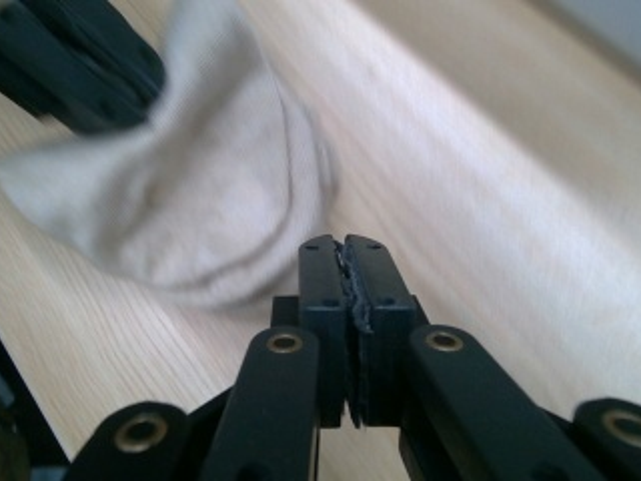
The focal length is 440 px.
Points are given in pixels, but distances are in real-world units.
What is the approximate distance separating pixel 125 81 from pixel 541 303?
133 millimetres

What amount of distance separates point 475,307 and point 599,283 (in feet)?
0.124

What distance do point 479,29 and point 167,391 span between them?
0.540ft

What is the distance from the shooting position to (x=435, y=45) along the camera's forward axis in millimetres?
159

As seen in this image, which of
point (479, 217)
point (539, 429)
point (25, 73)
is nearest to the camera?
point (539, 429)

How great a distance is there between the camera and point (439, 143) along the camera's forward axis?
14.9cm

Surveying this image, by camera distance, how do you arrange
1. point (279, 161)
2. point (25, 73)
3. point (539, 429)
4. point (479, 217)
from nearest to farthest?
point (539, 429) → point (25, 73) → point (279, 161) → point (479, 217)

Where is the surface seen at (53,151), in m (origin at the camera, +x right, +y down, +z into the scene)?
(-0.071, -0.024, 0.112)

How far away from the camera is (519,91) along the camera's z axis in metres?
0.152

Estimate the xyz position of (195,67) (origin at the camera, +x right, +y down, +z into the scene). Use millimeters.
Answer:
(-34, -47, 115)

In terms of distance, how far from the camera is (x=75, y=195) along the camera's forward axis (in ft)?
0.361

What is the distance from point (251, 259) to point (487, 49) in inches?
4.47

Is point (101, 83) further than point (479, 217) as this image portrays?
No

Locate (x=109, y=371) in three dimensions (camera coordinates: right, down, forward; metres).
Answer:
(-0.069, 0.043, 0.138)

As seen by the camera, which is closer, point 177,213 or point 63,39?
point 63,39

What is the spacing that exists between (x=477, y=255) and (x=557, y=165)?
41 mm

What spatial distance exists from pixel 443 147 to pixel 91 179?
10.9 centimetres

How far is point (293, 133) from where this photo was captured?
0.404 feet

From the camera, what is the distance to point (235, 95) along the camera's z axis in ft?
0.399

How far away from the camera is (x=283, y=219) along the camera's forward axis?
0.393ft

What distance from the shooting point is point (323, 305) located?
6.7 cm

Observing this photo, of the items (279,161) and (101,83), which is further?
(279,161)

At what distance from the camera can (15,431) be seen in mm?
212
